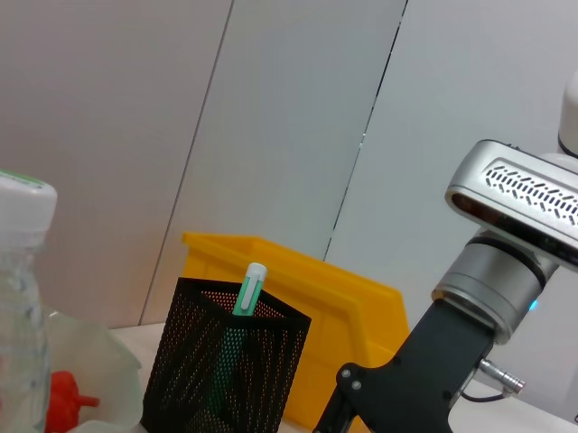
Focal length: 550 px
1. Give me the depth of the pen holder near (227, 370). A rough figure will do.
around 0.35 m
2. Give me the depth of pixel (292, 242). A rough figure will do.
around 0.83 m
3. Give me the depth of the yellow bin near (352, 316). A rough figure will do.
around 0.44 m
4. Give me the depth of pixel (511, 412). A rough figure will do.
around 0.69 m
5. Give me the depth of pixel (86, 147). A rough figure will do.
around 0.47 m
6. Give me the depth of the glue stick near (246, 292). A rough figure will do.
around 0.41 m
